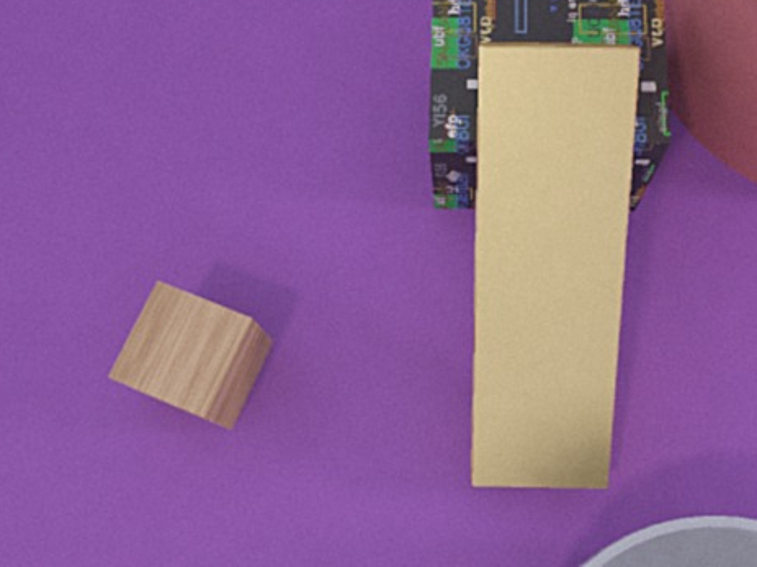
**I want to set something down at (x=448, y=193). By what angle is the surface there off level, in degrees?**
About 90 deg.

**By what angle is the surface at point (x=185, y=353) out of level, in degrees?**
About 0 deg.

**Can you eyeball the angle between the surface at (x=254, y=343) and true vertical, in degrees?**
About 0 deg.

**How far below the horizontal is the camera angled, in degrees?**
About 73 deg.

